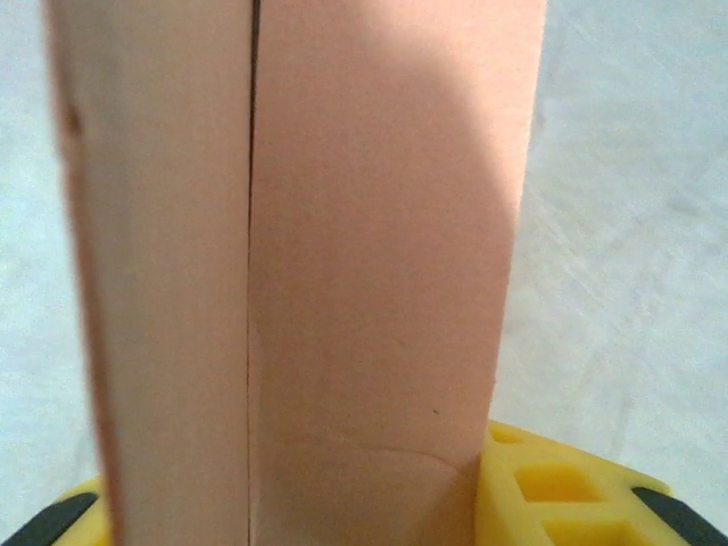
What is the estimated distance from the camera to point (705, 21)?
6.77 inches

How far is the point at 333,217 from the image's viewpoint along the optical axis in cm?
6.2

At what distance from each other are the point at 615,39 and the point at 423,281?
18.2cm

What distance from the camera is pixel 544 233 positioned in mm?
176

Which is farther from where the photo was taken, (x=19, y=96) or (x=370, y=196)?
(x=19, y=96)

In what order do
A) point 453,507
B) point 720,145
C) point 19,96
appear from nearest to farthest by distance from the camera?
point 453,507, point 720,145, point 19,96

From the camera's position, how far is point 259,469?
7.0 cm

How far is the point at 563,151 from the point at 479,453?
0.149m

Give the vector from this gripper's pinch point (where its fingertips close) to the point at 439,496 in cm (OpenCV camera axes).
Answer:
(1.2, -0.1, -2.4)

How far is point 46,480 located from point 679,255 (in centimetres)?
31.7

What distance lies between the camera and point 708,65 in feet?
0.552

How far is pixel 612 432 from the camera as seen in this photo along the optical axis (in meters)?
0.154

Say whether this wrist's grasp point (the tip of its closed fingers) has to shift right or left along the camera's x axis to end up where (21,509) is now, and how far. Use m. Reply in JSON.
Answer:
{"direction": "left", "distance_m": 0.183}

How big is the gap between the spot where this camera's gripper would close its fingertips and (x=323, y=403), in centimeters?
3.2

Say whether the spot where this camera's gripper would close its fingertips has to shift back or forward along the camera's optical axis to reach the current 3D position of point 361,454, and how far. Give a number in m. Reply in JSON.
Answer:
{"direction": "back", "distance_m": 0.026}

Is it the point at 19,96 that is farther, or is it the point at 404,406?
the point at 19,96

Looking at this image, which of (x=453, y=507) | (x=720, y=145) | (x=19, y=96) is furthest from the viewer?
(x=19, y=96)

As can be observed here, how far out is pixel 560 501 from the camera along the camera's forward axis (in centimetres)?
6.2

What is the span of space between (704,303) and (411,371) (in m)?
0.142

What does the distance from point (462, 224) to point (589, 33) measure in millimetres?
177

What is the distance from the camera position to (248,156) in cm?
6.0

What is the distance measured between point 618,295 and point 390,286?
13.4 centimetres

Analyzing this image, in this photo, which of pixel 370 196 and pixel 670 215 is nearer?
pixel 370 196

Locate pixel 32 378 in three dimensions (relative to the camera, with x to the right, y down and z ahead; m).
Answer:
(-0.190, 0.061, 0.259)

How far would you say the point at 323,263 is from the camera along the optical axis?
63 millimetres

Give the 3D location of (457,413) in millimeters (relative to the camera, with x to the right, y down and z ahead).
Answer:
(15, 21, 67)

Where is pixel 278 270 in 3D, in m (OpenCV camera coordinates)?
(-0.011, -0.001, 0.063)
